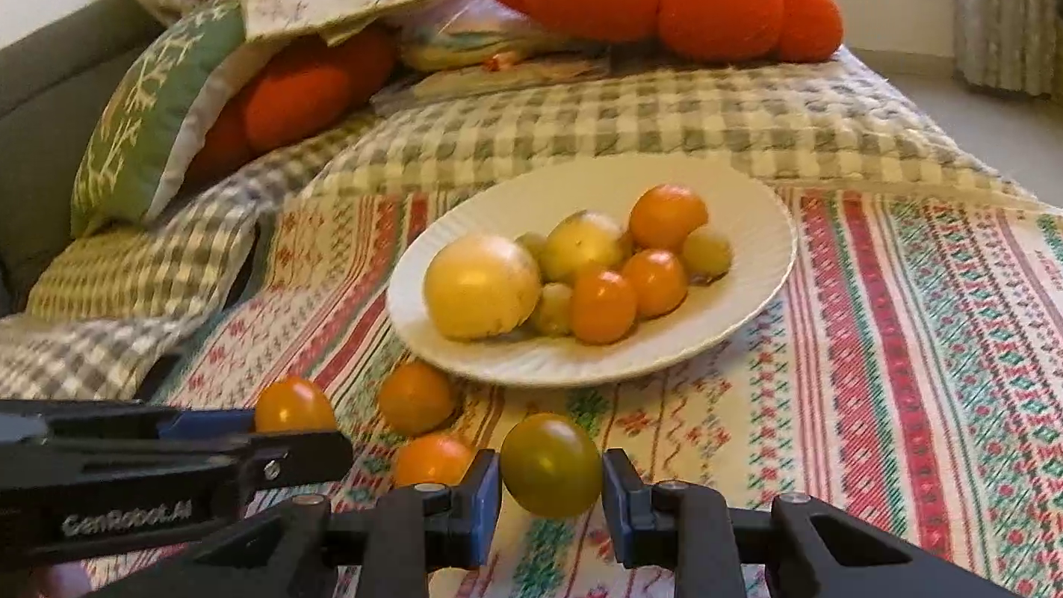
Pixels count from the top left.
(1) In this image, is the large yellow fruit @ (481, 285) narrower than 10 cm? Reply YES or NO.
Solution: YES.
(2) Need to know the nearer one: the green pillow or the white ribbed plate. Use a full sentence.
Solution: The nearer to the camera, of the green pillow and the white ribbed plate, is the white ribbed plate.
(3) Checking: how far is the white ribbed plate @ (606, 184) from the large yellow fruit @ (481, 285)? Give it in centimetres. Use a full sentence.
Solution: The distance separating the white ribbed plate @ (606, 184) and the large yellow fruit @ (481, 285) is roughly 15.1 cm.
